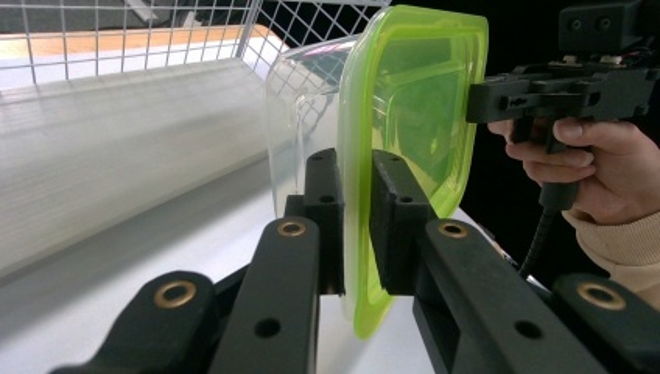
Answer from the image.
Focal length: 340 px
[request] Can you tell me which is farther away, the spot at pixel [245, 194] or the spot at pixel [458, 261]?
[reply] the spot at pixel [245, 194]
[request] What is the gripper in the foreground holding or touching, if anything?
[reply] It is gripping the edge of a clear plastic container with a green lid.
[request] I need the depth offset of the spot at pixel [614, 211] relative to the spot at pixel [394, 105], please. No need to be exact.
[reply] 9 cm
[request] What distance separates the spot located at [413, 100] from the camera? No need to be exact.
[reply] 18 cm
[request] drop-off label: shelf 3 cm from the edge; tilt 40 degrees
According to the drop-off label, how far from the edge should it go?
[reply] 3 cm
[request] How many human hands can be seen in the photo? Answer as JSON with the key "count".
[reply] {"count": 1}
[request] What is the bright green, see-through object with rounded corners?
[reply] A plastic container lid
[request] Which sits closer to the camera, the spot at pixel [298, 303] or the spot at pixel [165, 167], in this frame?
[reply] the spot at pixel [298, 303]
